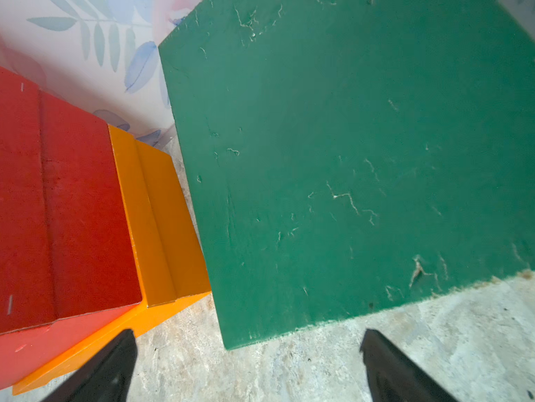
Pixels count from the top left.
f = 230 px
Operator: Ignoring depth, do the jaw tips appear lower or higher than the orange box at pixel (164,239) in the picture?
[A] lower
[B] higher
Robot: A
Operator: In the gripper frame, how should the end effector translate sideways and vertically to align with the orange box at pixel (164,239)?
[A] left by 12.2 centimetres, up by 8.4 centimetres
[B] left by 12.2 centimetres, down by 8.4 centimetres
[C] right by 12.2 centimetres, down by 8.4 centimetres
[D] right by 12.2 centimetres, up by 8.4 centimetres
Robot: B
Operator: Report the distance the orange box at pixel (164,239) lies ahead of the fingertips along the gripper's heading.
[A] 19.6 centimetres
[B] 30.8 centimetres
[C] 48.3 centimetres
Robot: A
